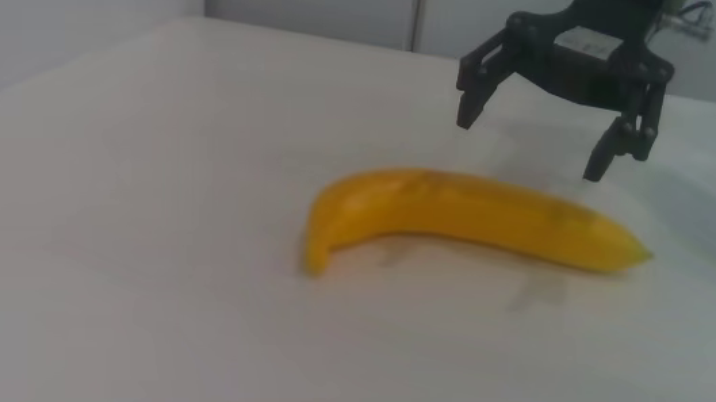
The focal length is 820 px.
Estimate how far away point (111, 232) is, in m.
0.462
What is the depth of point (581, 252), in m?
0.455
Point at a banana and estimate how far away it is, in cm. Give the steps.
Pixel: (475, 217)
Endpoints: (306, 221), (612, 220)
Apparent size = √((612 − 306)² + (221 − 220)²) = 306 px
Real size ≈ 16.9 cm
Distance from the camera = focal length × real size ÷ apparent size = 820 × 16.9 ÷ 306 = 45.3 cm
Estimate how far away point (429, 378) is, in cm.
36.2
